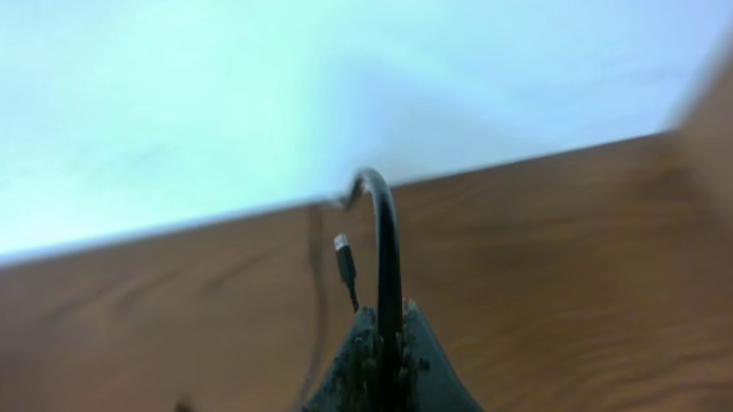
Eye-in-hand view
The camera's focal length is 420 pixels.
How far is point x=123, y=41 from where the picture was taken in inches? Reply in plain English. The estimated depth of point x=123, y=41 from the camera is 14.0 inches.
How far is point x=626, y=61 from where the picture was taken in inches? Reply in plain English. The estimated depth of point x=626, y=61 from the camera is 18.8 inches.
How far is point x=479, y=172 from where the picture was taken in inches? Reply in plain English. The estimated depth of point x=479, y=172 from the camera is 23.3 inches.
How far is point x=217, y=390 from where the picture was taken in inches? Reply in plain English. The estimated depth of point x=217, y=390 from the camera is 18.1 inches.
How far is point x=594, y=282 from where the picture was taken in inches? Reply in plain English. The estimated depth of point x=594, y=282 from the camera is 19.4 inches.
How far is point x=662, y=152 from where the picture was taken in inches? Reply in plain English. The estimated depth of point x=662, y=152 from the camera is 23.2 inches.
